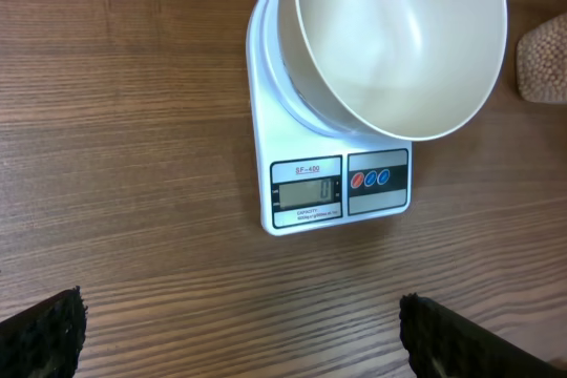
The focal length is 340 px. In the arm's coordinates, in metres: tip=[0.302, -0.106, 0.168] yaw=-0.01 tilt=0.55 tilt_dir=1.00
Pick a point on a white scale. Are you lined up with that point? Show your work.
White scale: pixel (335, 172)
Going straight down, the gripper lands at: (177, 232)
Gap right in the image ≈ 0.130 m
Gap up in the image ≈ 0.048 m
Image right, in the arm's axes = (cos(yaw), sin(yaw)) = (cos(-0.01), sin(-0.01)) = (1.000, -0.010)
Image up, in the arm's axes = (-sin(yaw), cos(yaw)) = (0.010, 1.000)
Move = gap right × image right + gap up × image up = 0.130 × (1.000, -0.010) + 0.048 × (0.010, 1.000) = (0.130, 0.047) m
New position = tip + move = (0.302, -0.106) + (0.130, 0.047) = (0.432, -0.059) m
Length of the move = √(0.130² + 0.047²) = 0.138 m
Lined up (within 0.02 m)? 0.138 ≥ 0.02, so no
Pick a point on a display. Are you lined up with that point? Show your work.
Display: pixel (302, 193)
Going straight down, the gripper lands at: (177, 232)
Gap right in the image ≈ 0.100 m
Gap up in the image ≈ 0.031 m
Image right, in the arm's axes = (cos(yaw), sin(yaw)) = (cos(-0.01), sin(-0.01)) = (1.000, -0.010)
Image up, in the arm's axes = (-sin(yaw), cos(yaw)) = (0.010, 1.000)
Move = gap right × image right + gap up × image up = 0.100 × (1.000, -0.010) + 0.031 × (0.010, 1.000) = (0.100, 0.030) m
New position = tip + move = (0.302, -0.106) + (0.100, 0.030) = (0.402, -0.076) m
Length of the move = √(0.100² + 0.030²) = 0.104 m
Lined up (within 0.02 m)? 0.104 ≥ 0.02, so no
